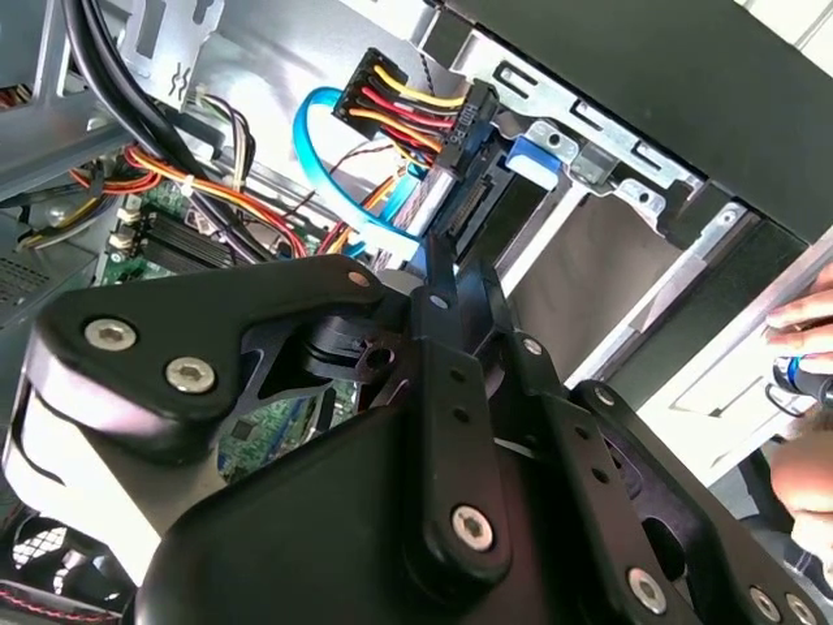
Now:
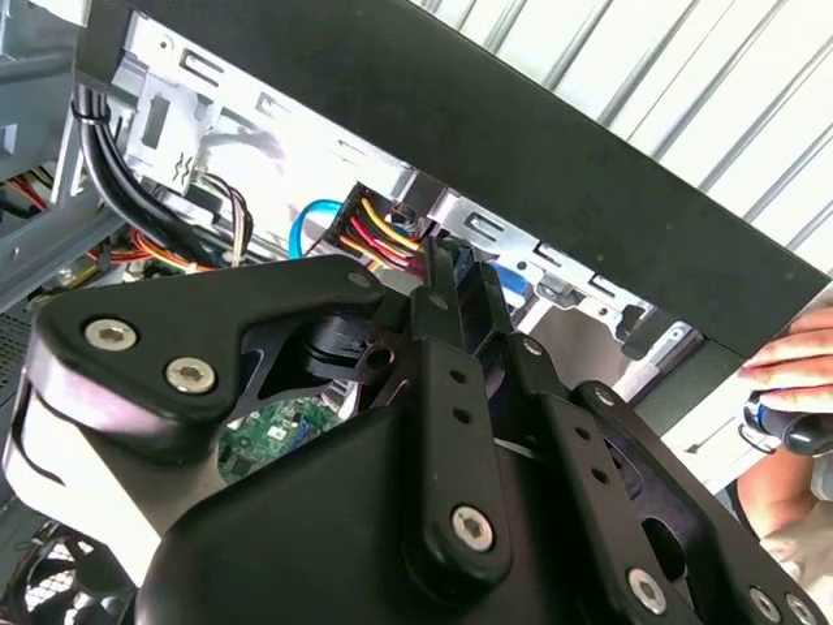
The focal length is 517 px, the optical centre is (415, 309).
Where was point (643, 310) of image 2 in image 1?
[691, 189]
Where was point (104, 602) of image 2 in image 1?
[97, 561]
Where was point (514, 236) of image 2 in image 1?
[549, 91]
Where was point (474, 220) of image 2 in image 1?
[504, 72]
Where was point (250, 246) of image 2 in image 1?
[252, 186]
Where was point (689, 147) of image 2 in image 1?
hidden
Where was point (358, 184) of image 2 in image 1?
[370, 50]
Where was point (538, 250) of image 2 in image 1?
[575, 110]
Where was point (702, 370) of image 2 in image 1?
[757, 260]
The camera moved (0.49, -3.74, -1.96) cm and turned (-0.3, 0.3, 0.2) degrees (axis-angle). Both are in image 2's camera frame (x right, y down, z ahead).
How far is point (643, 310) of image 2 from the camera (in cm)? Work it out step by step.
In image 1: (691, 189)
Lens distortion: small
With the camera's turn undone = (691, 189) rotated by (0.3, -0.3, -0.2) degrees = (687, 186)
Parallax in y = 186 - 310 = -124 px
Pixels from centre = 186 - 309 = -123 px
Depth = (focal length · move down - pixels from centre · move ahead) / parallax = (517 · (-3.74) - (-123) · (-1.96)) / (-124) = (-1933.58 - 241.08) / (-124) = -2174.66 / (-124) = 17.5 cm
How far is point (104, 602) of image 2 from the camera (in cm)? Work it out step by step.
In image 1: (97, 561)
Lens distortion: small
With the camera's turn undone = (97, 561) rotated by (0.3, -0.3, -0.2) degrees = (95, 560)
Parallax in y = 560 - 602 = -42 px
Pixels from centre = 560 - 309 = 251 px
Depth = (focal length · move down - pixels from centre · move ahead) / parallax = (517 · (-3.74) - 251 · (-1.96)) / (-42) = (-1933.58 - (-491.96)) / (-42) = -1441.62 / (-42) = 34.3 cm
